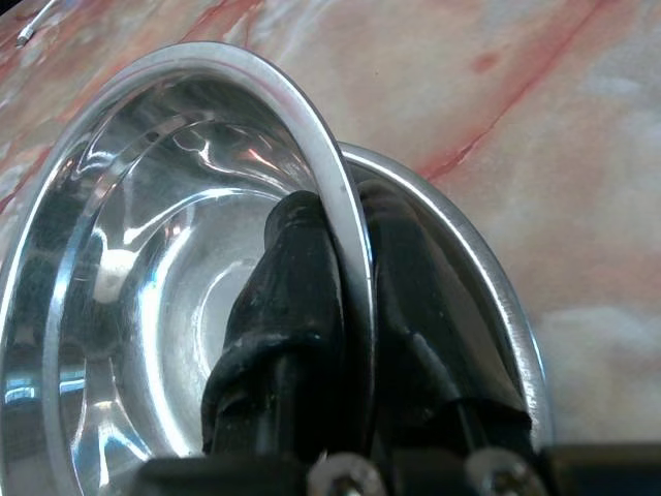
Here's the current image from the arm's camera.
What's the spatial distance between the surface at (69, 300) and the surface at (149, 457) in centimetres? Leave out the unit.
6.0
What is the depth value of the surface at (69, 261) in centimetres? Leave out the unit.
14.5
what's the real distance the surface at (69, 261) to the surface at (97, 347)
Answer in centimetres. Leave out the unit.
3.2
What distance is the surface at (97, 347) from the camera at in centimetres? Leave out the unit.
14.7
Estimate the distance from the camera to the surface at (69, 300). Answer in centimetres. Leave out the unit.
14.6
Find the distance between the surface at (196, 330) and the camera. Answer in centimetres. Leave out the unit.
13.8
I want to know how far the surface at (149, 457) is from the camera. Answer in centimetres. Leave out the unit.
13.4
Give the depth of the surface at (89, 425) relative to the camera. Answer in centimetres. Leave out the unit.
13.9
